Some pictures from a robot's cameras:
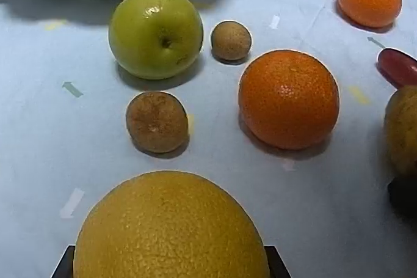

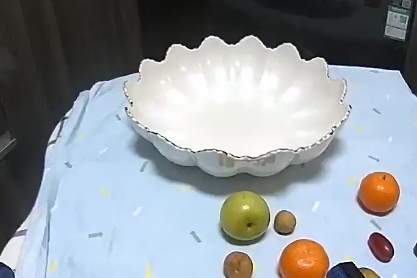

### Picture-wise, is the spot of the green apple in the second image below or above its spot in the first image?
Below.

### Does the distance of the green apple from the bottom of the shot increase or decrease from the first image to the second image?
Decrease.

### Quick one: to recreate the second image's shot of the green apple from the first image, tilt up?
Yes.

